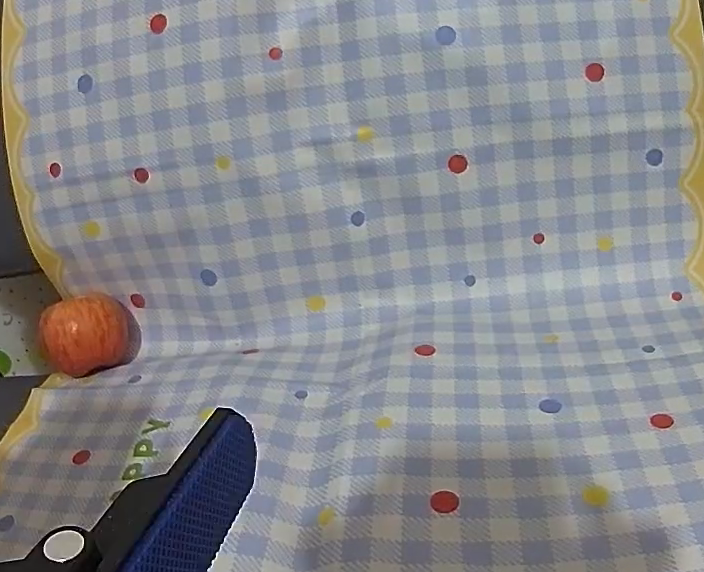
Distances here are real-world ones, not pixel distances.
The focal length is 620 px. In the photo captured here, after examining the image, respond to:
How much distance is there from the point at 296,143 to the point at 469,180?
0.14m

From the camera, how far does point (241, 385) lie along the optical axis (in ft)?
1.44

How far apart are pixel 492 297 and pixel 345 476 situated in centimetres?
21.4

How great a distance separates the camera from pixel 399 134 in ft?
1.48

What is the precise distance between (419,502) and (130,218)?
0.31 meters

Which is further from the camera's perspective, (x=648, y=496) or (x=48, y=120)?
(x=48, y=120)

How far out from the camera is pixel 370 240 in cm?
48.7

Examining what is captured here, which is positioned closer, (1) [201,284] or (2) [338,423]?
(2) [338,423]

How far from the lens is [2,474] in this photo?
1.291ft

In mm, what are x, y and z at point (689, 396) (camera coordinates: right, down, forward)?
(217, 76, 356)

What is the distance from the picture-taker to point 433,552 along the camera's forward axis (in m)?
0.29

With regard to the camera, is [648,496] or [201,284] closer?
[648,496]

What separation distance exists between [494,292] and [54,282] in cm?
39.4

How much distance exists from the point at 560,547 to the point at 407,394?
14.9cm

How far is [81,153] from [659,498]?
47.2cm

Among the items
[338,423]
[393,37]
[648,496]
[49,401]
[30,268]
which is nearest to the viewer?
[648,496]

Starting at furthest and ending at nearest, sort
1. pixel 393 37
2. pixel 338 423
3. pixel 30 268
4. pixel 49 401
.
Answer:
pixel 30 268, pixel 49 401, pixel 393 37, pixel 338 423

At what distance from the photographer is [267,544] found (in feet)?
1.00

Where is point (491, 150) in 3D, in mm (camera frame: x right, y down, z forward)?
(104, -103, 451)

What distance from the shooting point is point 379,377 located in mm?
422

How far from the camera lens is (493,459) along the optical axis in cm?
34.2

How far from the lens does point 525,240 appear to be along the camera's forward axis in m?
0.48

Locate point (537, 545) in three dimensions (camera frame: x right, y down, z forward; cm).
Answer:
(8.8, 13.4, 28.4)
